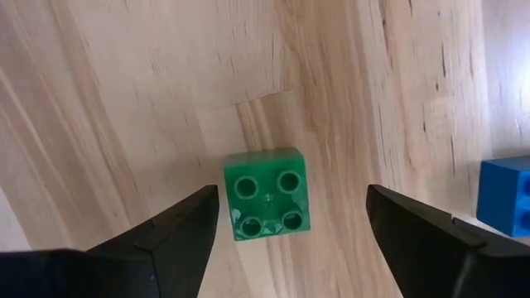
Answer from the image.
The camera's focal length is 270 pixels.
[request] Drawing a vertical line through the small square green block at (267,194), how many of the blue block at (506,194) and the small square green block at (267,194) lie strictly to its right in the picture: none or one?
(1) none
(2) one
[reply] (2) one
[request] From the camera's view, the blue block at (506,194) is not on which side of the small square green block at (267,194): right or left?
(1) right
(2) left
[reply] (2) left
